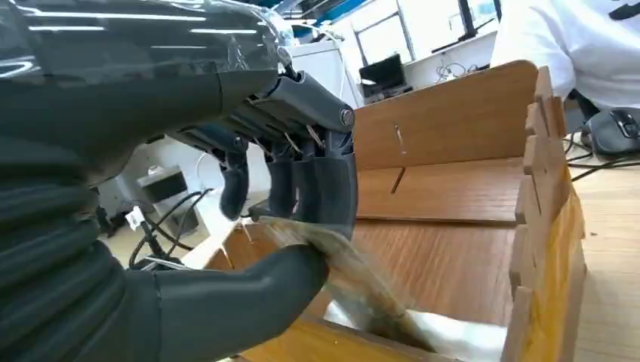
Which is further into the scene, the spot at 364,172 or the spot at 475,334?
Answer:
It would be the spot at 364,172.
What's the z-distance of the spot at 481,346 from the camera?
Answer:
It's 4.3 in away.
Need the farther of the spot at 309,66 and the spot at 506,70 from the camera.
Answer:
Probably the spot at 309,66.
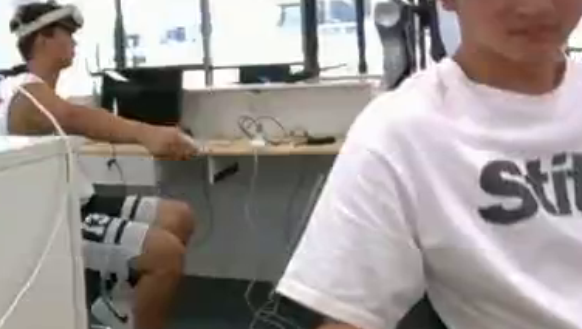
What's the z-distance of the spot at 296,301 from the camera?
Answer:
It's 28.0 in away.
